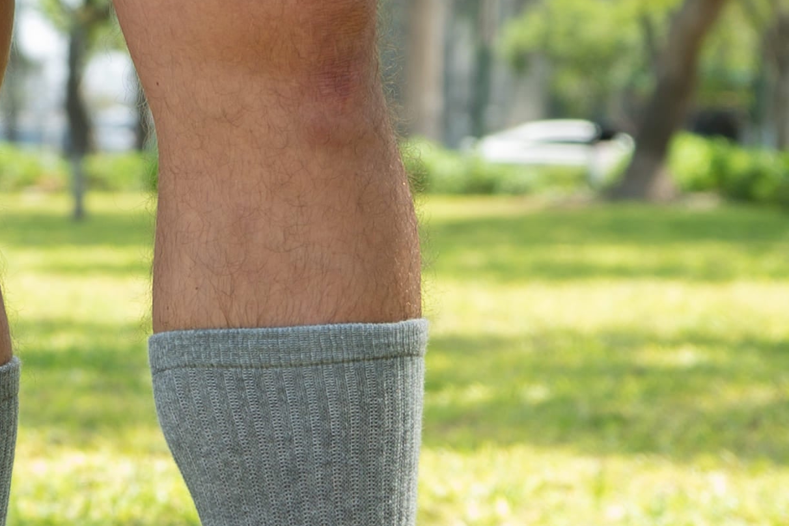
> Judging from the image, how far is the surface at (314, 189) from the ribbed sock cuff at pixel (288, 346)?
About 0.2 ft.
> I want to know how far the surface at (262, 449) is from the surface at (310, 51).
About 0.6 ft.
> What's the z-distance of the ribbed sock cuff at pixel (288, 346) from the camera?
About 4.2 ft.
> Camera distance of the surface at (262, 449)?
About 4.2 ft.
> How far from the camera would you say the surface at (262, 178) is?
About 4.2 ft.
